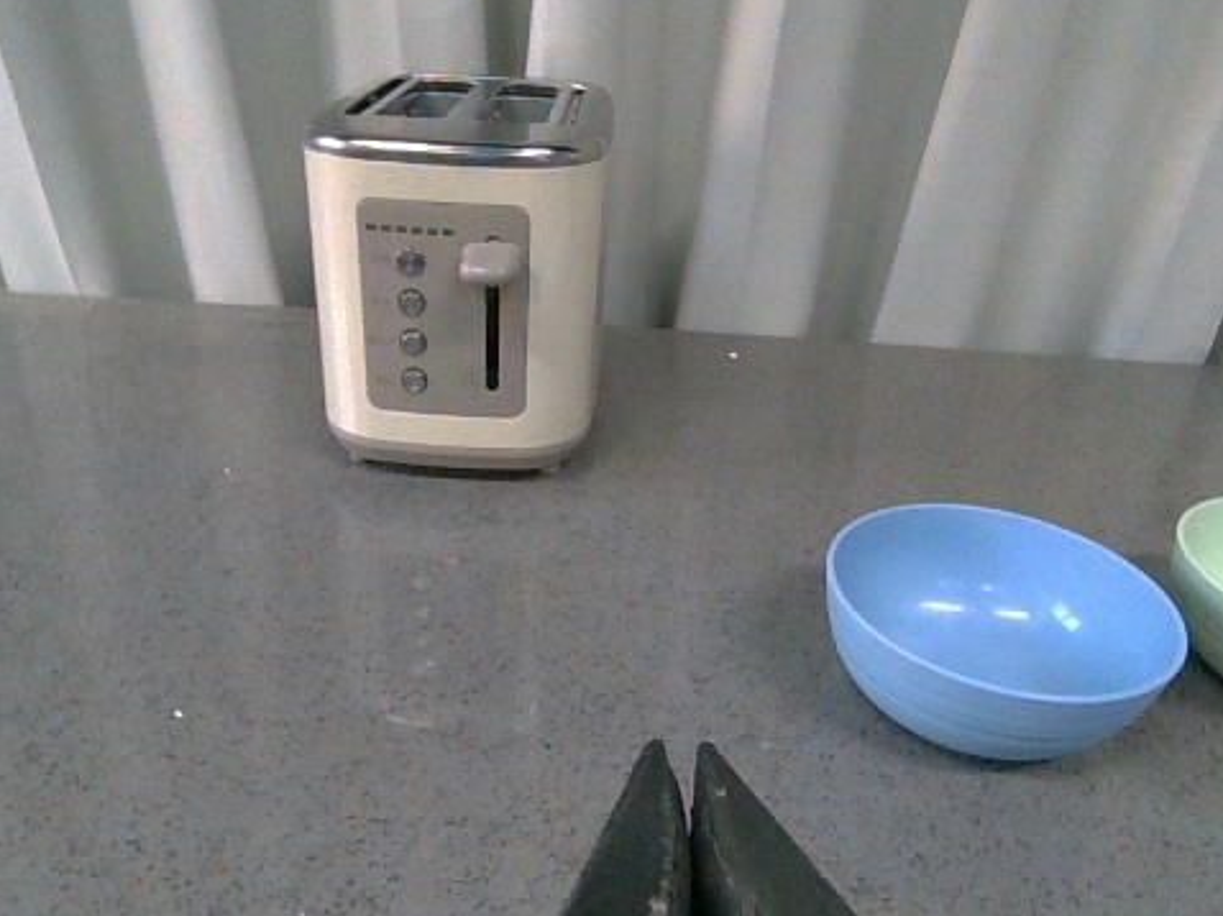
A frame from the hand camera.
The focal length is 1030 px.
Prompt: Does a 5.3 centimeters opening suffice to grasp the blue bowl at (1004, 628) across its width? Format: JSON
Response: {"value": false}

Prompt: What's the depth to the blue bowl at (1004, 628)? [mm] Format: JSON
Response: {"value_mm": 442}

